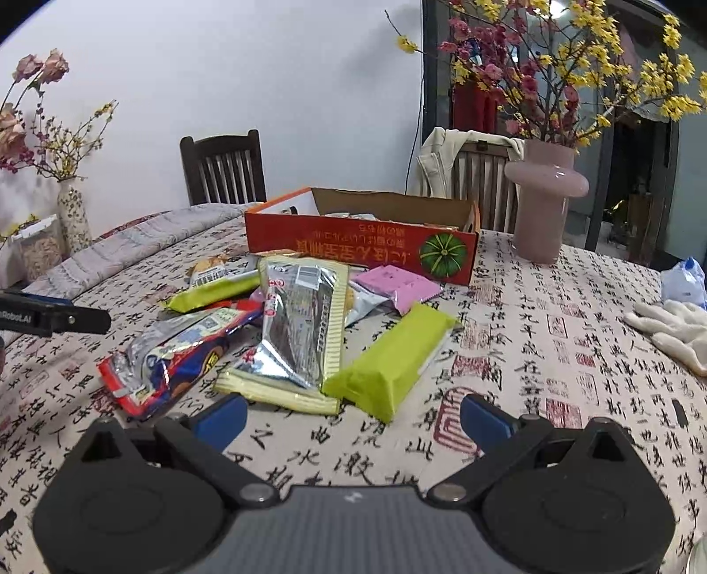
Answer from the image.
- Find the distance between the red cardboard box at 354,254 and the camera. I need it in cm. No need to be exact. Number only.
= 42
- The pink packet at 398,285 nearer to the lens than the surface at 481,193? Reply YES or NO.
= YES
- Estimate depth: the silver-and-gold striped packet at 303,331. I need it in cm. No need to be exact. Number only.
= 27
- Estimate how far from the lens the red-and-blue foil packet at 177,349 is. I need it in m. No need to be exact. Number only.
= 0.23
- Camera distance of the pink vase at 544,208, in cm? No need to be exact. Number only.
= 44
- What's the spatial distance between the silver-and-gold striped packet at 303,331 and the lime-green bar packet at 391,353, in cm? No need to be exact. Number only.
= 7
